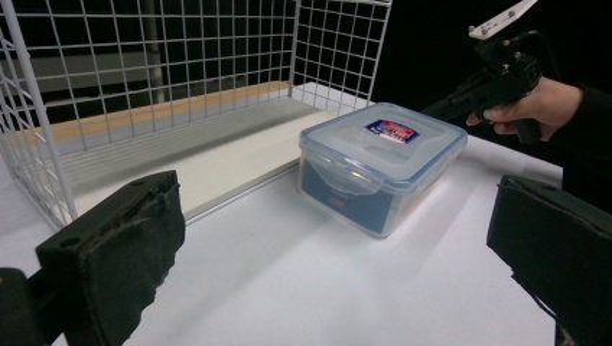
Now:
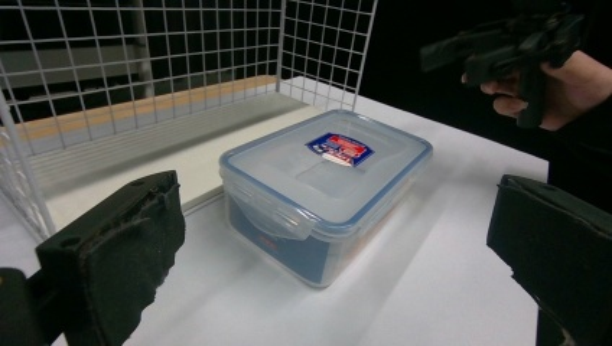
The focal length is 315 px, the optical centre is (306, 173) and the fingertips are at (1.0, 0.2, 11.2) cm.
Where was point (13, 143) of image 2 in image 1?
[48, 143]
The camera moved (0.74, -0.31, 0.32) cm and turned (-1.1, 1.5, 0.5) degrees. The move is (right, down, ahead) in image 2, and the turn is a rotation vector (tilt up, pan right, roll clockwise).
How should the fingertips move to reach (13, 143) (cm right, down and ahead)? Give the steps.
In image 1: (48, 143)
Lens distortion: small
Corrected for the turn = (48, 143) rotated by (1.1, -1.5, -0.5) degrees = (33, 138)
Disparity in x = 33 - 13 = 20 px
Pixels from centre = 33 - 306 = -273 px
Depth = (focal length * move right - pixels from centre * move ahead) / disparity = (315 * 0.74 - (-273) * 0.32) / 20 = (233.1 - (-87.36)) / 20 = 320.46 / 20 = 16.0 cm
Right of the camera = (x - centre x) * depth / focal length = (13 - 306) * 16.0 / 315 = -14.9 cm
Down from the camera = (y - centre y) * depth / focal length = (143 - 173) * 16.0 / 315 = -1.5 cm
From the fingertips = (right, down, depth) - fingertips = (-14.9, -1.5, 16.0) - (1.0, 0.2, 11.2) = (-15.9, -1.7, 4.8) cm
Between the fingers? no
